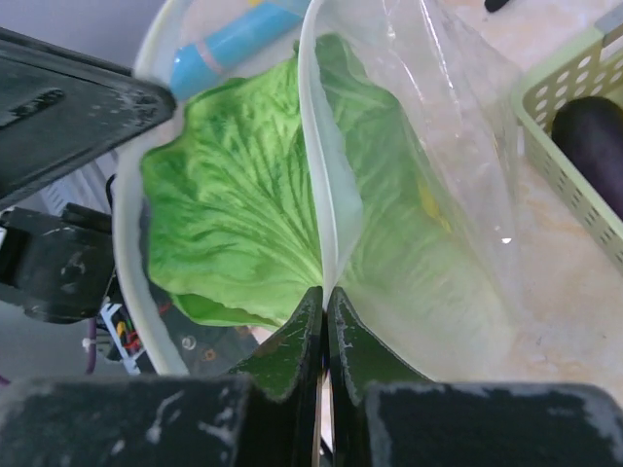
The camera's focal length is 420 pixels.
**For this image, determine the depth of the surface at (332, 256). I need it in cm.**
The camera is 14.2 cm from the surface at (332, 256).

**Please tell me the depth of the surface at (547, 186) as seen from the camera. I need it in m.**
About 0.304 m.

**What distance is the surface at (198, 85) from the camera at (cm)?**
About 44.8 cm.

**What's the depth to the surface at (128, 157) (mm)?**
Approximately 182 mm.

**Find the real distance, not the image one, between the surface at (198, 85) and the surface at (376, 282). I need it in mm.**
It's about 364 mm.

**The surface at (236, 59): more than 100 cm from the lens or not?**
No.

